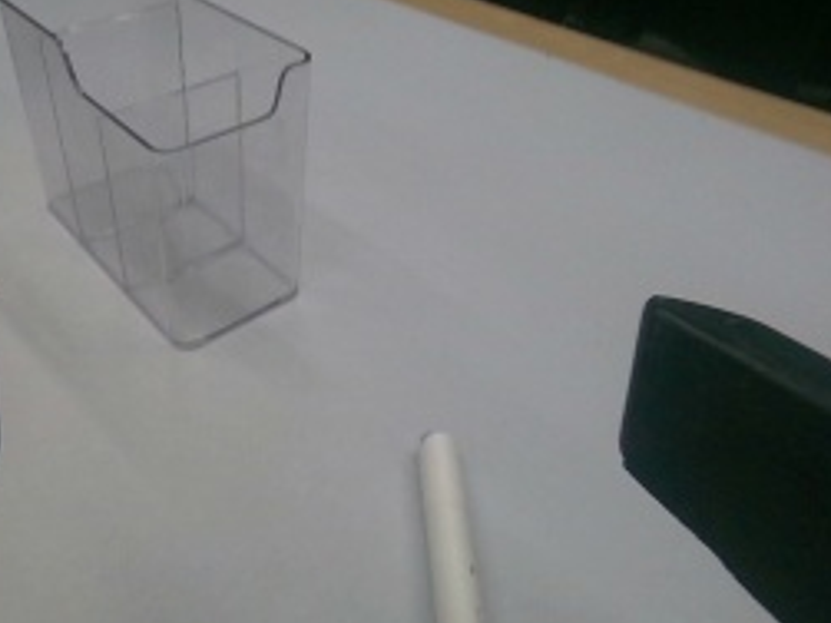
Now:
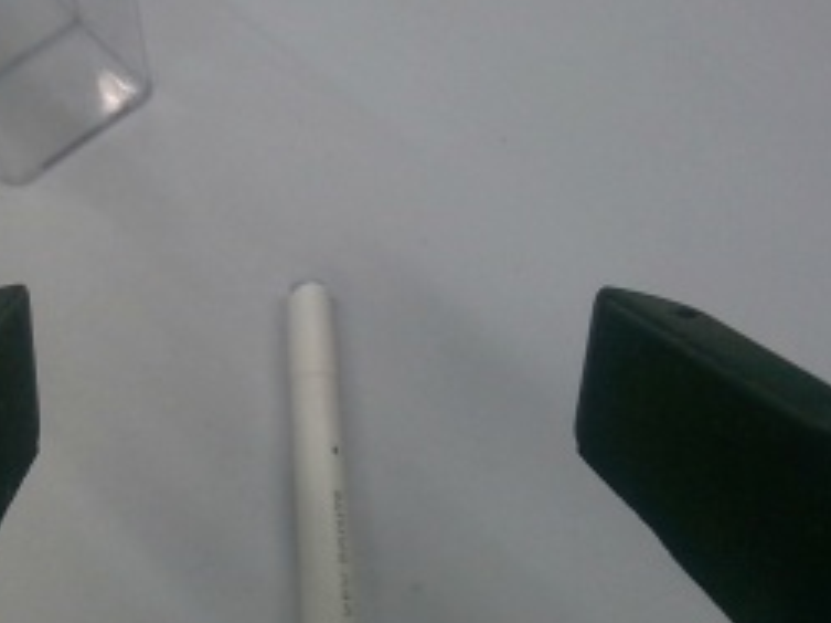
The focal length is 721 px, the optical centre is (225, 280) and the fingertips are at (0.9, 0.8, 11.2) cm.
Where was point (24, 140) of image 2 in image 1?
[194, 318]
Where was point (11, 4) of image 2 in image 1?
[190, 227]
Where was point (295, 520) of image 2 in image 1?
out of view
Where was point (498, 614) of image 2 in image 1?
out of view
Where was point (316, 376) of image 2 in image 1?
[450, 505]
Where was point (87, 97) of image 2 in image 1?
[247, 292]
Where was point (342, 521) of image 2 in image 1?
out of view
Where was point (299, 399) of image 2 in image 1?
[435, 527]
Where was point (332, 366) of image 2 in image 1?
[464, 500]
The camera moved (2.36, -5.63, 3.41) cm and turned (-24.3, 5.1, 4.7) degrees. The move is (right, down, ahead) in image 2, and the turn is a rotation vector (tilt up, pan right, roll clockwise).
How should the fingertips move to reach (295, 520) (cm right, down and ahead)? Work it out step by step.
Same point in image 1: out of view, so can't triangulate
Depth by eye ≈ 18.0 cm
Right of the camera = (x - centre x) * depth / focal length = (295 - 225) * 18.0 / 721 = 1.7 cm
Down from the camera = (y - centre y) * depth / focal length = (520 - 280) * 18.0 / 721 = 6.0 cm
From the fingertips = (right, down, depth) - fingertips = (1.7, 6.0, 18.0) - (0.9, 0.8, 11.2) = (0.8, 5.2, 6.8) cm
Would the fingertips close on that exact spot? no
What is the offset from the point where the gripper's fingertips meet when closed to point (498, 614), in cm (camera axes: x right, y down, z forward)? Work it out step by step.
Same point in image 1: out of view, so can't triangulate
Depth by eye ≈ 17.0 cm
Right of the camera = (x - centre x) * depth / focal length = (498 - 225) * 17.0 / 721 = 6.4 cm
Down from the camera = (y - centre y) * depth / focal length = (614 - 280) * 17.0 / 721 = 7.9 cm
From the fingertips = (right, down, depth) - fingertips = (6.4, 7.9, 17.0) - (0.9, 0.8, 11.2) = (5.5, 7.1, 5.8) cm
Would the fingertips close on that exact spot? no
